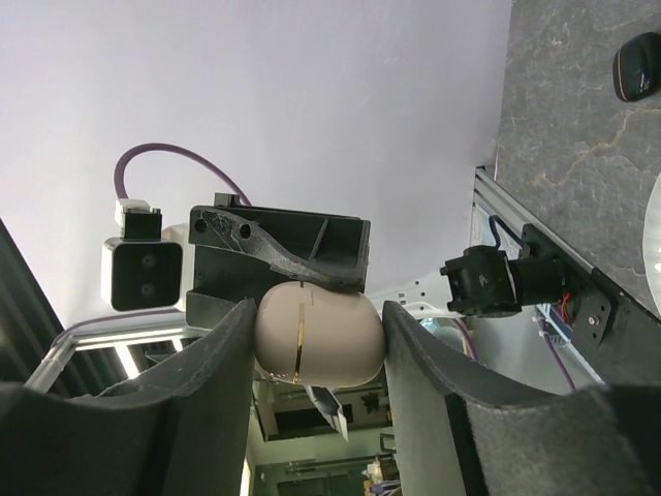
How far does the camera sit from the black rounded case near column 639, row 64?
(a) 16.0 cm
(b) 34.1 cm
b
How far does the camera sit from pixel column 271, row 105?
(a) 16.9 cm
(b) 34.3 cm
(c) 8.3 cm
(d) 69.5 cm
d
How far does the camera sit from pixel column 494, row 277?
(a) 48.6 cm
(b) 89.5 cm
a
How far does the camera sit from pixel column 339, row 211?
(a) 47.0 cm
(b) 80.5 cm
b
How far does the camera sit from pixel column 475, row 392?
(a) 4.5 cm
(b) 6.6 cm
b
